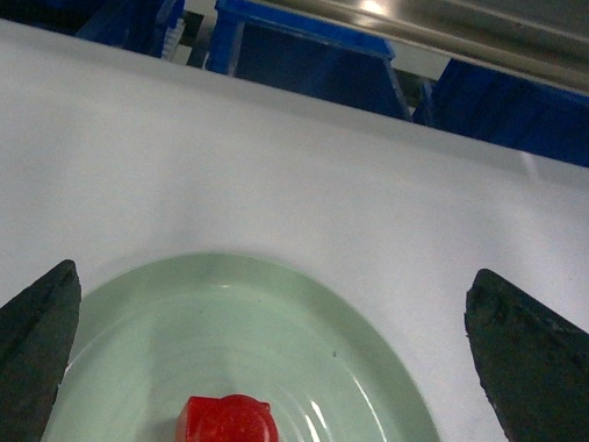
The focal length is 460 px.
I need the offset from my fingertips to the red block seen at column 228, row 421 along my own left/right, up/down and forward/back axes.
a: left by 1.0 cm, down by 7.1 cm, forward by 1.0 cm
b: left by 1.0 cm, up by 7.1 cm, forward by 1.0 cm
a: left by 1.0 cm, down by 7.1 cm, forward by 1.0 cm
